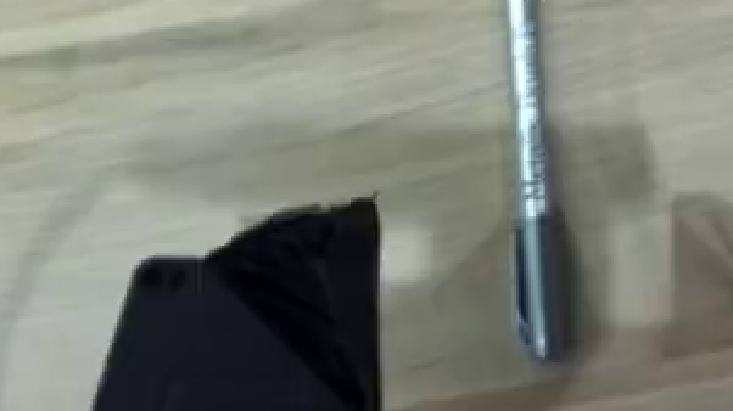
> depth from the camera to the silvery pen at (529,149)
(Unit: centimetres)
about 28.6 cm
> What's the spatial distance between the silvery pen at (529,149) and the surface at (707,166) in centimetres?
about 6.1 cm
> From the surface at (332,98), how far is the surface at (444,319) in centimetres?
about 8.2 cm
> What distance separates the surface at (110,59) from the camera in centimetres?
about 29.9 cm
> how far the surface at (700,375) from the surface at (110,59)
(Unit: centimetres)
about 22.1 cm
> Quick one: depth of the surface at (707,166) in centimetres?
about 29.2 cm
